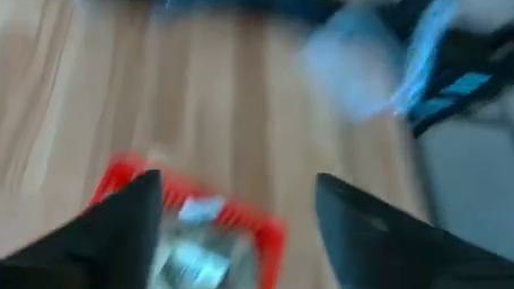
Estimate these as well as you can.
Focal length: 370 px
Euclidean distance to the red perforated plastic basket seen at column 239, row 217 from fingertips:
20.4 centimeters
